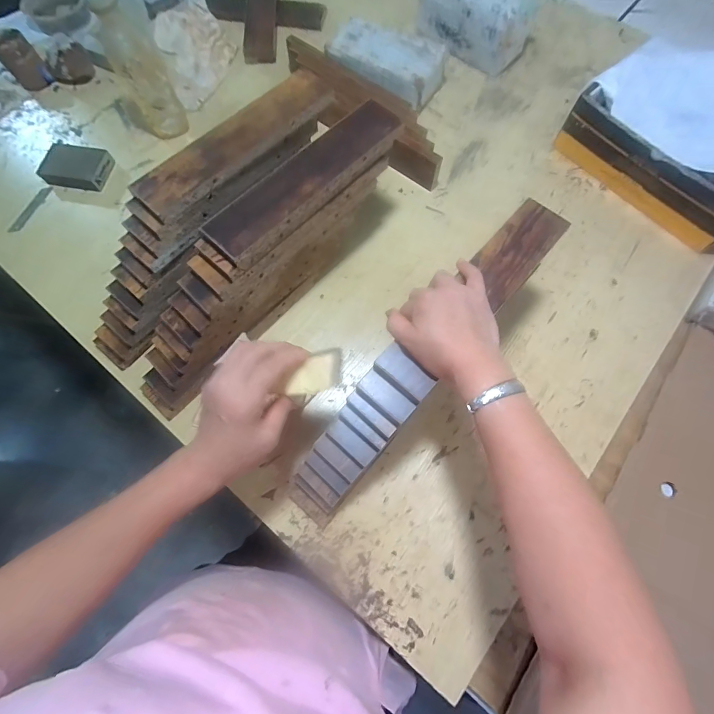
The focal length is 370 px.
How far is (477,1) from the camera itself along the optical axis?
0.651 metres

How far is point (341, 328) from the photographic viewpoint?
21.64 inches

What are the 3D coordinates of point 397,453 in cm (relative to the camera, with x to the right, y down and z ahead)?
(5.4, 12.8, 48.7)

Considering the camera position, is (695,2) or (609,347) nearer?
(609,347)

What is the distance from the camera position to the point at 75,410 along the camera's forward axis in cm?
151.5

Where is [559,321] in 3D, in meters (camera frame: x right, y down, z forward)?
(0.305, -0.053, 0.552)

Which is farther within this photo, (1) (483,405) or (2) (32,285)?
(2) (32,285)

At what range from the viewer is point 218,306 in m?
0.430

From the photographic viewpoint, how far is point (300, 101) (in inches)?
18.64

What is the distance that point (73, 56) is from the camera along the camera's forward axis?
2.255ft

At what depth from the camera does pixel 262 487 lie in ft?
1.549

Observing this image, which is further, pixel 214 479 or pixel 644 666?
pixel 214 479

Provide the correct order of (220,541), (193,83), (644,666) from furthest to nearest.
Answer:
1. (220,541)
2. (193,83)
3. (644,666)

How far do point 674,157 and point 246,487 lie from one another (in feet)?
2.573

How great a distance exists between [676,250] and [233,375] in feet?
2.359

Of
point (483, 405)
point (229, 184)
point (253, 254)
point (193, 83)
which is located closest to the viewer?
point (483, 405)

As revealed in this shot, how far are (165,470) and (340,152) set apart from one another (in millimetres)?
399

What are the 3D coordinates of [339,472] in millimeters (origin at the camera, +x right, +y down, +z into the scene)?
(-19, 131, 415)

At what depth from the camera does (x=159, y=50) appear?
743mm

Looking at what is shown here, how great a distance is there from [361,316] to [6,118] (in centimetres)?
75.2

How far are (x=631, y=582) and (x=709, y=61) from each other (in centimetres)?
78.4

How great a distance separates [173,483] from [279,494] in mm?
183

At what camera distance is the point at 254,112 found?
0.463 metres
